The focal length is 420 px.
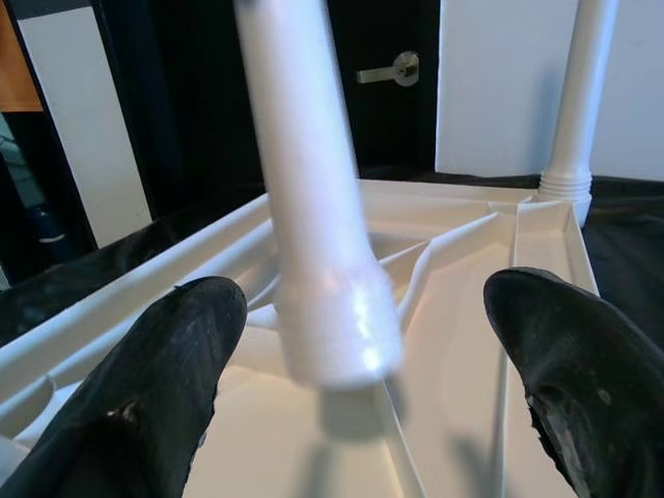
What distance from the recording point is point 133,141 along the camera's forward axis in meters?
0.951

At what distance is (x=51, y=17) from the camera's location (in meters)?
0.884

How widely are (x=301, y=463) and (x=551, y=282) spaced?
0.550 feet

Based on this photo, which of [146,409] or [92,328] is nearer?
[146,409]

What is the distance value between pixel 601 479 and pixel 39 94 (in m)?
1.181

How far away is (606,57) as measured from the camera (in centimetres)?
38.9

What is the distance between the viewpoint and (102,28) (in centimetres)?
87.1

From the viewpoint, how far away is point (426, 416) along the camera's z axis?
21.5cm

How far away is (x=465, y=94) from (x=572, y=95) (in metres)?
0.301

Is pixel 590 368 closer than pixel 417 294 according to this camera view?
Yes

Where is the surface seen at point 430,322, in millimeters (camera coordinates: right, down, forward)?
(69, 54, 293)

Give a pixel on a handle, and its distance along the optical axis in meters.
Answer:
(388, 70), 0.794 meters

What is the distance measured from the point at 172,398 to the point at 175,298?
0.021m

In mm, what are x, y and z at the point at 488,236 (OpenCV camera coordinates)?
(154, -8, 412)

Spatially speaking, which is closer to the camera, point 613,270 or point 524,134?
point 613,270

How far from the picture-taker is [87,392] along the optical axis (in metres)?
0.062

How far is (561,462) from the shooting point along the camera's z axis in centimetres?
7.5

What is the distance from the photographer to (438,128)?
721mm
